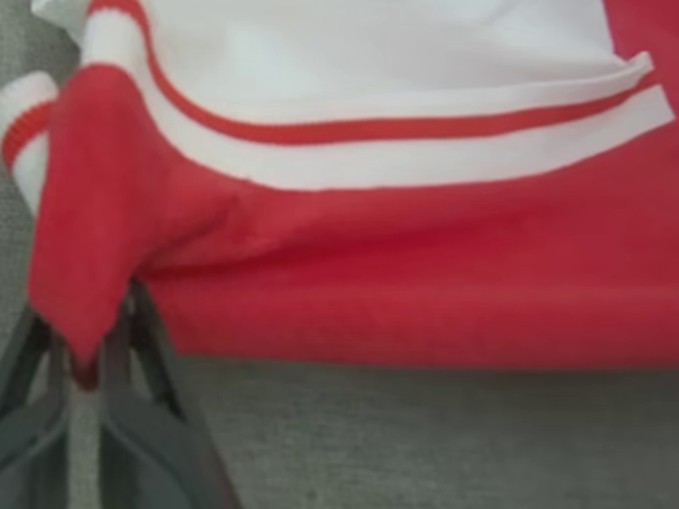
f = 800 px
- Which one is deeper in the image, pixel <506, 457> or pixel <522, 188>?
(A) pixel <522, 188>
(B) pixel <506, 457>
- (A) pixel <522, 188>
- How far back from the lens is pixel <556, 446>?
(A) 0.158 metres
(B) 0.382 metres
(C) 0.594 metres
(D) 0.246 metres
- (A) 0.158 metres
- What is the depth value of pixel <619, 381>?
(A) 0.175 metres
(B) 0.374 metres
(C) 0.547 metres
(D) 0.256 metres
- (A) 0.175 metres
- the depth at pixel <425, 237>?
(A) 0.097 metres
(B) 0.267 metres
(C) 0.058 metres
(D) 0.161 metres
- (D) 0.161 metres
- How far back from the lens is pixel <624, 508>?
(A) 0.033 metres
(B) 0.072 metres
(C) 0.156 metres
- (C) 0.156 metres
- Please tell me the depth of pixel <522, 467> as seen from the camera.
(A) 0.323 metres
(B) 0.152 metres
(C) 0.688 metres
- (B) 0.152 metres
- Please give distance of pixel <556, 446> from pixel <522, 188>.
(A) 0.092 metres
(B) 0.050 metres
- (B) 0.050 metres
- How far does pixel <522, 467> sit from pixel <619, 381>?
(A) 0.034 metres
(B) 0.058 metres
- (A) 0.034 metres
